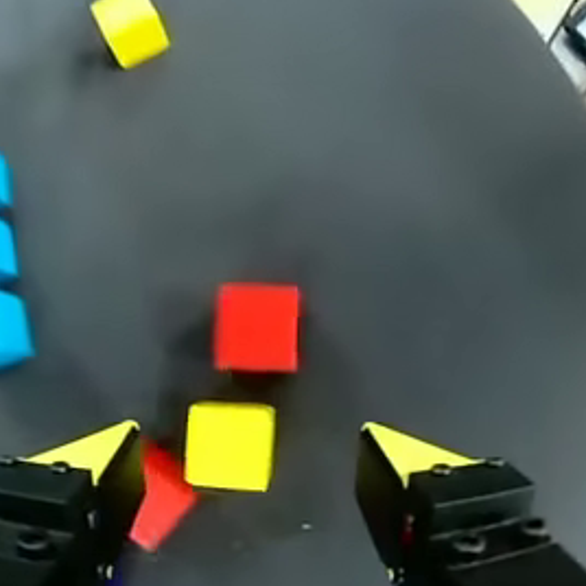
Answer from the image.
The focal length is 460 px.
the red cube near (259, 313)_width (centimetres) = 3
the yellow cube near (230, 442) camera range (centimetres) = 16
